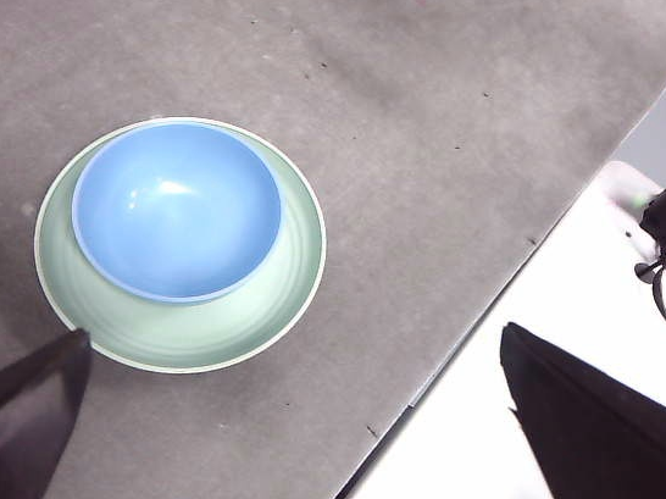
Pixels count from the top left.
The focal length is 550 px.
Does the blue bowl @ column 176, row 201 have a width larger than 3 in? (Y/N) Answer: Y
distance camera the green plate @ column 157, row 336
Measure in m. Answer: I'd say 0.372 m.
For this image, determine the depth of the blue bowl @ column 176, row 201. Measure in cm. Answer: Estimated at 41.1 cm.
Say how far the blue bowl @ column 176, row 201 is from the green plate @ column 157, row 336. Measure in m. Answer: Roughly 0.099 m in a straight line.
